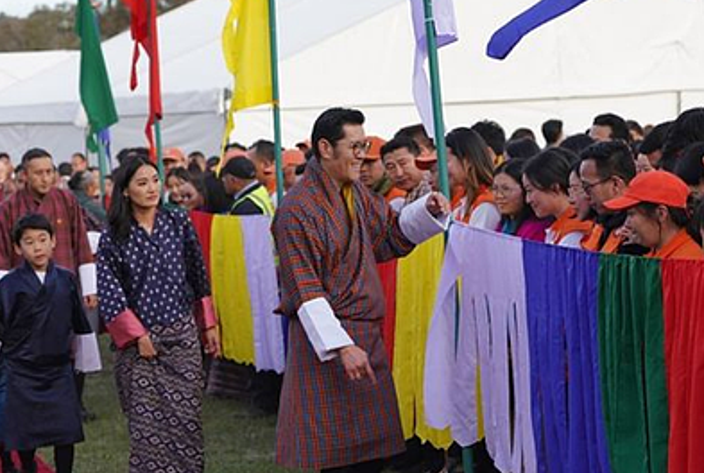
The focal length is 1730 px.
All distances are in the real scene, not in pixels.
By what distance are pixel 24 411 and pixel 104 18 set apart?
6401 centimetres

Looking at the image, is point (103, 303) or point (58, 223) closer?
point (103, 303)

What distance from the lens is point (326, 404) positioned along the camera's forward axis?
700 cm

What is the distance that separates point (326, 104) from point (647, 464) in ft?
45.1

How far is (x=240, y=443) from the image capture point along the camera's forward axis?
10835 mm

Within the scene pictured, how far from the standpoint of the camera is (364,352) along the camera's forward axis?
6937 millimetres

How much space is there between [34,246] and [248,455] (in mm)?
2069

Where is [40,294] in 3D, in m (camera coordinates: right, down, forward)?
(-1.62, 0.30, 9.04)

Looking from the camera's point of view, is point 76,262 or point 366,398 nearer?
point 366,398

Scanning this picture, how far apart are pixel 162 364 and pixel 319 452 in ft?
5.82

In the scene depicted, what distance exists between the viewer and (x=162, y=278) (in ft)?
27.9

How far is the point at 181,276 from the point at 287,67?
10.5 meters

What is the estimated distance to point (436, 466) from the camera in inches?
362

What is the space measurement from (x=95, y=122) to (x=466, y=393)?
8.27 m

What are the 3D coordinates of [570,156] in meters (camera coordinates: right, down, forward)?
(0.97, -0.35, 7.70)

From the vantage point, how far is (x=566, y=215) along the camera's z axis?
24.1 ft

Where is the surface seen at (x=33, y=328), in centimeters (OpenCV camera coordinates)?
(-166, 48, 902)

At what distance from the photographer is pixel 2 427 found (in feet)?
30.8

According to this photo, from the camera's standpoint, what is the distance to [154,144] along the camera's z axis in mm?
15031

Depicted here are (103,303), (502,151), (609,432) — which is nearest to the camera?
(609,432)

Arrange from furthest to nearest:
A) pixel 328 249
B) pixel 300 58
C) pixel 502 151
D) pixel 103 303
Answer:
pixel 300 58
pixel 502 151
pixel 103 303
pixel 328 249

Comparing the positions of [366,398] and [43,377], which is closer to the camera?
[366,398]

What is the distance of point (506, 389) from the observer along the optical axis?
6.92 metres
